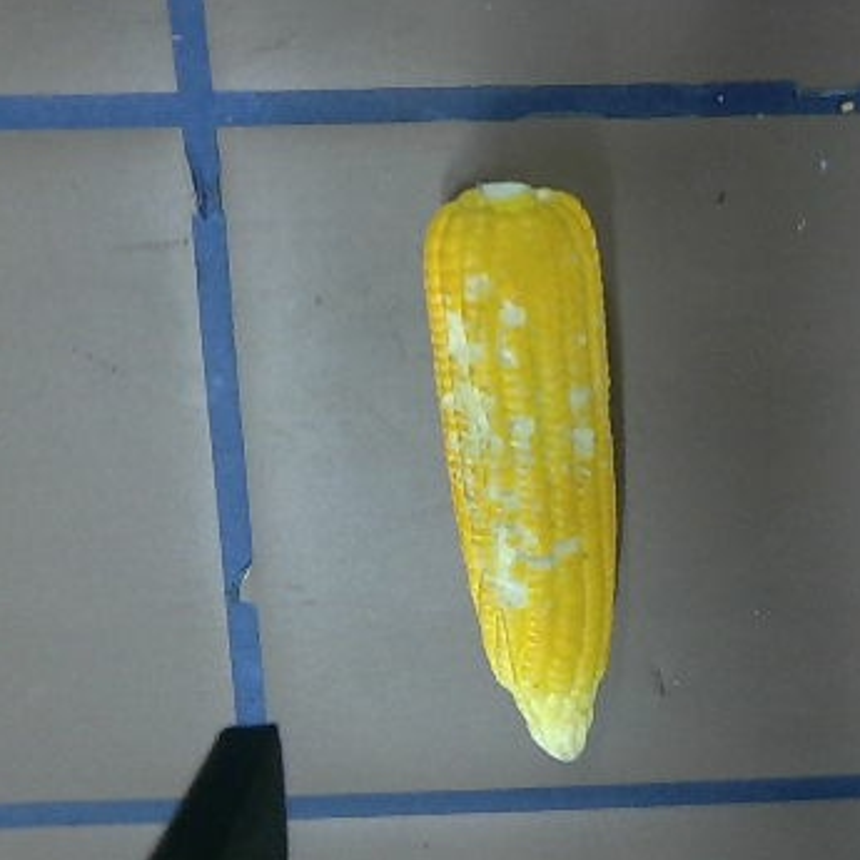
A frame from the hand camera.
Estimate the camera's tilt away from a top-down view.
about 21 degrees
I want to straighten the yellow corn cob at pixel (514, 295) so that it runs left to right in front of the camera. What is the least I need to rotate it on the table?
about 84 degrees
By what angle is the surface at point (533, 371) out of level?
about 8 degrees
